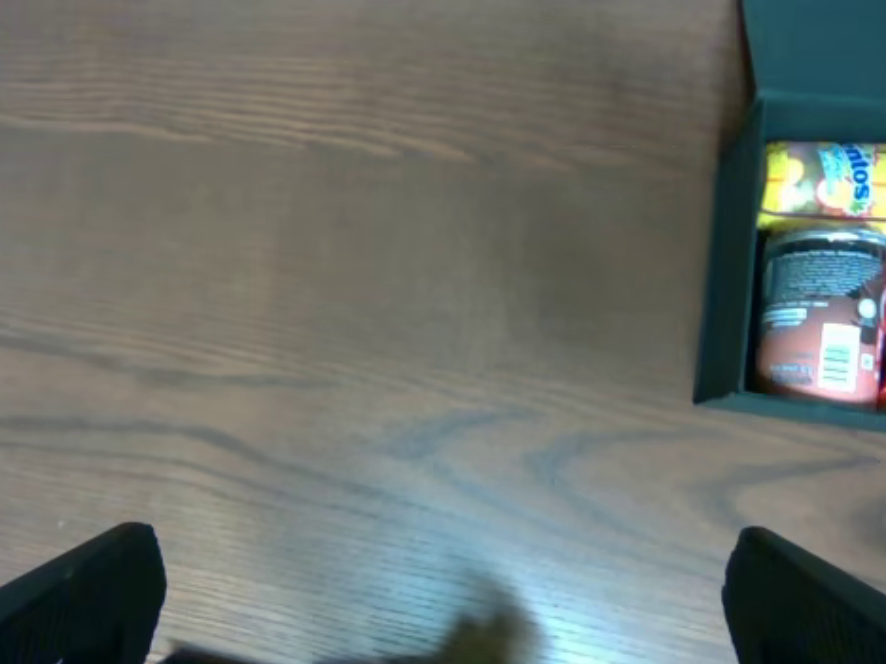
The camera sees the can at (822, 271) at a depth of 0.348 m.
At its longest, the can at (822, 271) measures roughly 0.100 m.
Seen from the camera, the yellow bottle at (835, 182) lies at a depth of 0.364 m.
